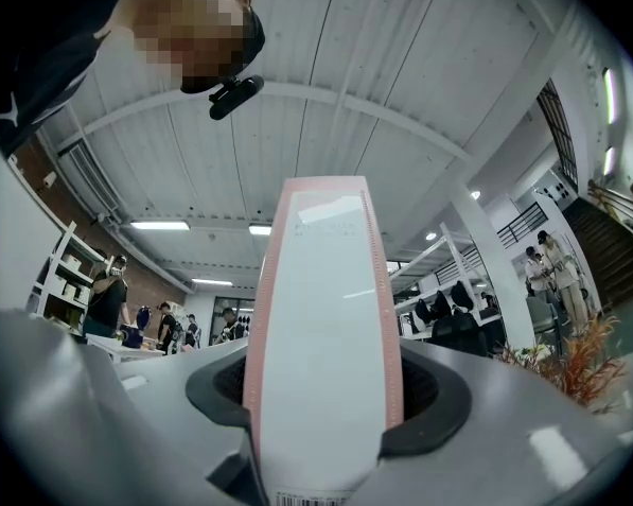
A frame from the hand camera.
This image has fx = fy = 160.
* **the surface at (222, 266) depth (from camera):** 4142 millimetres
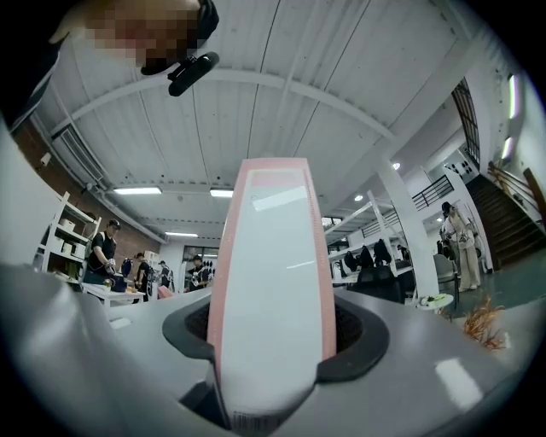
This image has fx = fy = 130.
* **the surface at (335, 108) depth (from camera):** 1221 millimetres
